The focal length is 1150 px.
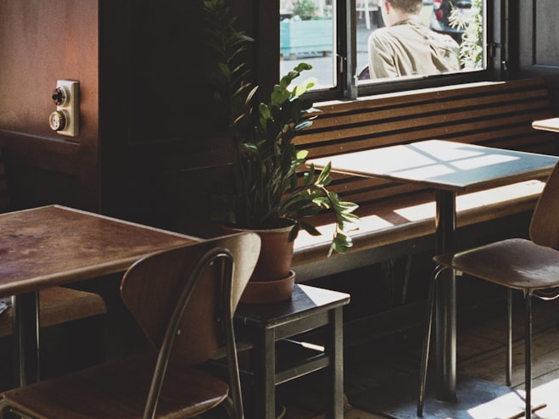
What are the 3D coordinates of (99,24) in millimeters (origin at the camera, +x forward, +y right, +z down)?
(3832, -602, -621)

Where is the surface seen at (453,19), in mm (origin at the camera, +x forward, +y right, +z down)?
(6307, 946, -1033)

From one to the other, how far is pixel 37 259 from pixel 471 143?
3523 millimetres

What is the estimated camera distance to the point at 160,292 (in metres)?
2.68

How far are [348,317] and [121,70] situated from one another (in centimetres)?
176

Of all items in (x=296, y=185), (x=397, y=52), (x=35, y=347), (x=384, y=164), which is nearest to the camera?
(x=35, y=347)

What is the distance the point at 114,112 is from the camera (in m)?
3.91

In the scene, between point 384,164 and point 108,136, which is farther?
point 384,164

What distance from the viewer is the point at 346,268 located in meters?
4.67

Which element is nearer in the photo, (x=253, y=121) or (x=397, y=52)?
(x=253, y=121)

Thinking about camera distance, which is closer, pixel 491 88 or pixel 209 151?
pixel 209 151

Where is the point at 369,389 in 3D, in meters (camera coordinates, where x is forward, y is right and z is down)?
(4.59, 0.36, 0.72)

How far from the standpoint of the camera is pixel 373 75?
579 centimetres

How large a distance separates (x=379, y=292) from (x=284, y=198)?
2.78ft

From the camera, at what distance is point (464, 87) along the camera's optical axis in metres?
6.11

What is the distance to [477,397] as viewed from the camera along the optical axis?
14.6ft

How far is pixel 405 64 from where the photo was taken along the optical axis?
5.99 metres

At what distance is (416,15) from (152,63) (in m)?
2.34

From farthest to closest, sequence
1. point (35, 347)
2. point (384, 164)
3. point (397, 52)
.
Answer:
point (397, 52)
point (384, 164)
point (35, 347)

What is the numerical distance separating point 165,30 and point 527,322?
162 centimetres

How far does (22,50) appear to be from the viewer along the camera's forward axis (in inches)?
164

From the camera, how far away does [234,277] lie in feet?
9.28

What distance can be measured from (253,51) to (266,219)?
0.87 metres
